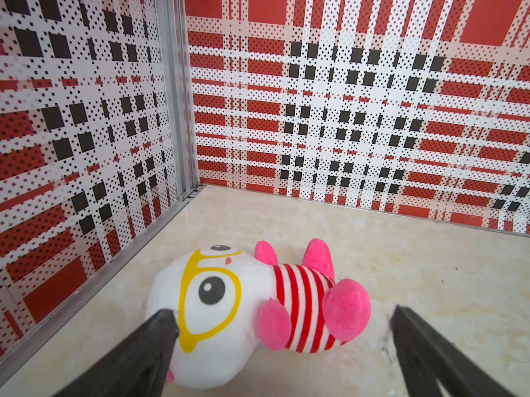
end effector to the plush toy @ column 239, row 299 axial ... 6 centimetres.
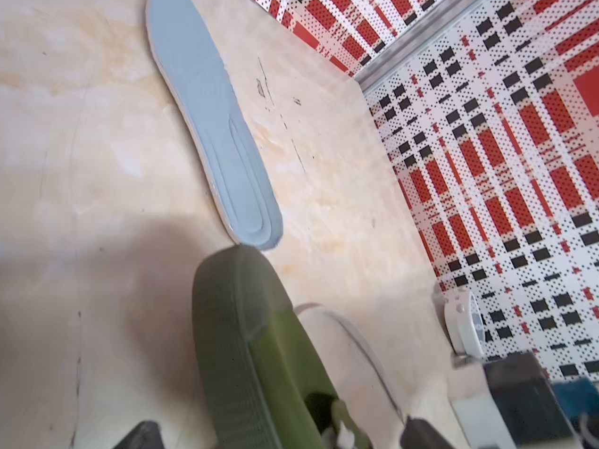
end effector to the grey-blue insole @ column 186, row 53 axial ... 25 centimetres.
